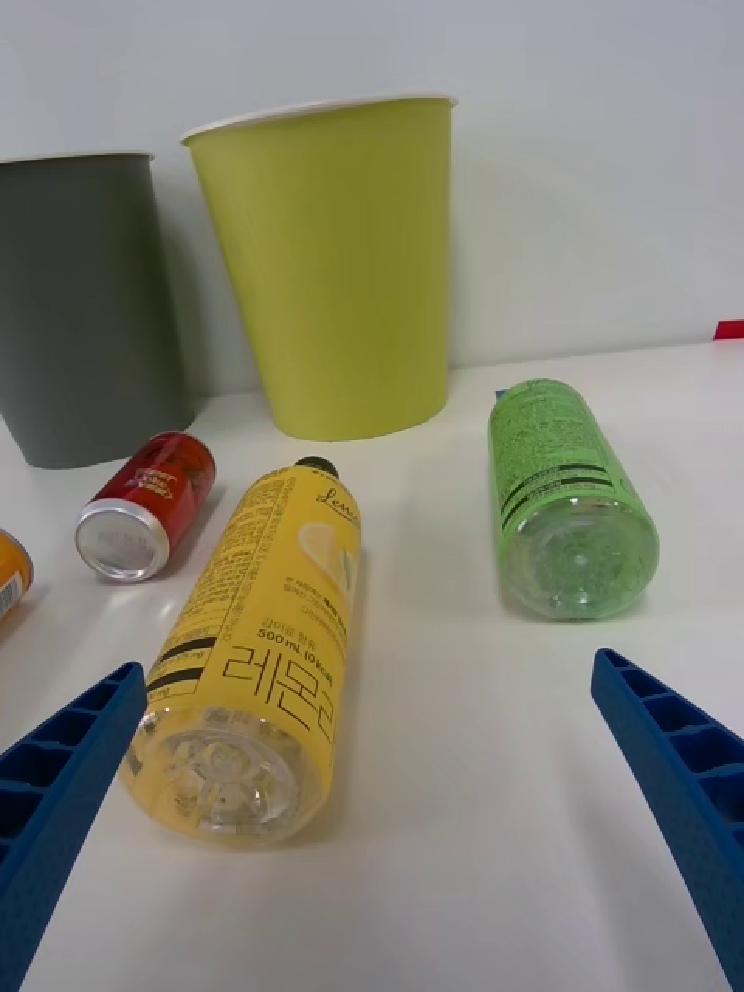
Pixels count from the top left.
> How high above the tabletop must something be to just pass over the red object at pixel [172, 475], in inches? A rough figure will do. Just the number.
2
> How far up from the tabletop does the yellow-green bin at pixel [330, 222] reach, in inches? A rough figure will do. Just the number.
9
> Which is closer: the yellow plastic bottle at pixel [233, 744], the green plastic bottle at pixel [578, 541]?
yellow plastic bottle
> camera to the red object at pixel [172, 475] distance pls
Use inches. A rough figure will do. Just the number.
14
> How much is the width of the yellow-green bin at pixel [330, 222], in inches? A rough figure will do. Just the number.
7
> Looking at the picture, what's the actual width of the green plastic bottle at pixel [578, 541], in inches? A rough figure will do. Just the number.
2
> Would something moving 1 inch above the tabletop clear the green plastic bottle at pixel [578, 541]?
No
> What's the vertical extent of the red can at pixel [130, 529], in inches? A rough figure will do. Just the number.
2
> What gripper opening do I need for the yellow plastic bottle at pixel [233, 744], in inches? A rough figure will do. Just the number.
2
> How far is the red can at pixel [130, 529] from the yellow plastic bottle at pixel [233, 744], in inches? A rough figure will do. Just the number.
7
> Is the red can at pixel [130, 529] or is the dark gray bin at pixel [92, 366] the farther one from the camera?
dark gray bin
